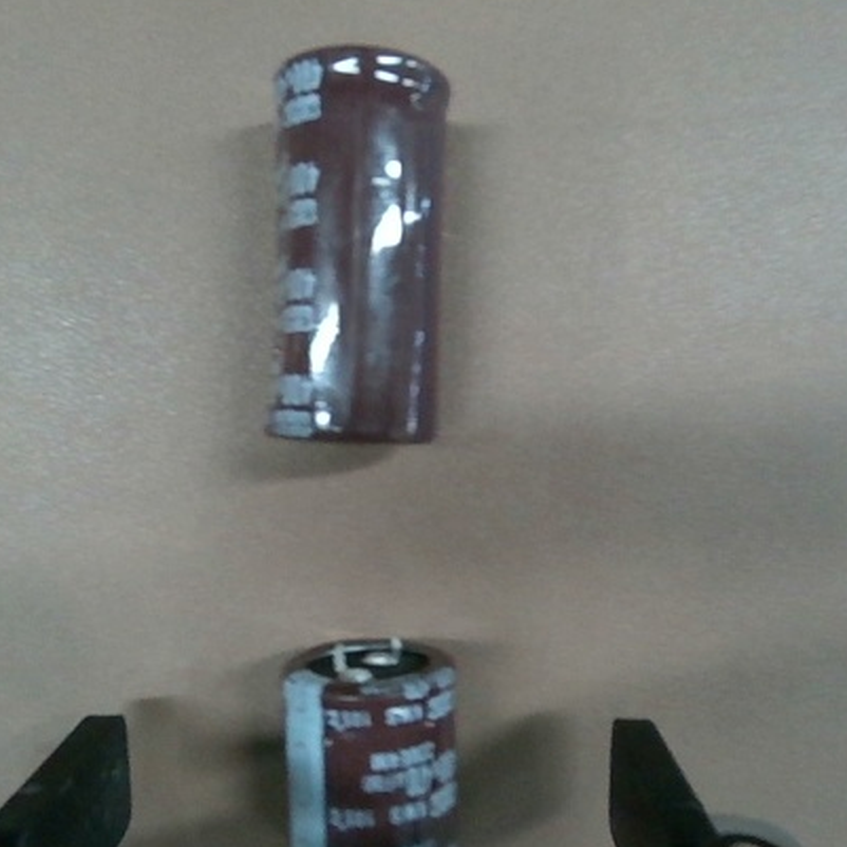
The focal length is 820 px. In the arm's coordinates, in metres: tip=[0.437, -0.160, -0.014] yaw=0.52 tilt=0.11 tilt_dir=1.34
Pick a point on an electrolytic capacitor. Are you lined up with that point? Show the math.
Electrolytic capacitor: at (372, 805)
Going straight down, the gripper lands at: (369, 764)
Gap right in the image ≈ 0.000 m
Gap up in the image ≈ 0.007 m (measured parallel to the ground, though from here the point appears below the landing spot)
Image right, in the arm's axes = (cos(yaw), sin(yaw)) = (cos(0.52), sin(0.52)) = (0.868, 0.497)
Image up, in the arm's axes = (-sin(yaw), cos(yaw)) = (-0.497, 0.868)
Move = gap right × image right + gap up × image up = 0.000 × (0.868, 0.497) + 0.007 × (-0.497, 0.868) = (-0.003, 0.006) m
Target = tip + move = (0.437, -0.160) + (-0.003, 0.006) = (0.434, -0.154) m
Distance to move = √((-0.003)² + 0.006²) = 0.007 m
Lined up (within 0.02 m)? 0.007 < 0.02, so yes
